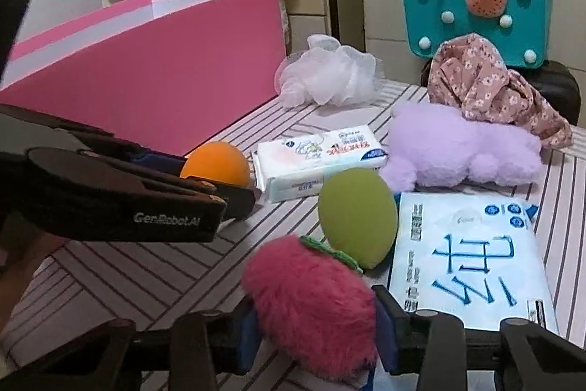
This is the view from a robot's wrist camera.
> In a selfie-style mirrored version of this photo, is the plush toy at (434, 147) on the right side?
No.
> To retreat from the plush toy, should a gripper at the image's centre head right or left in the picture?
Left.
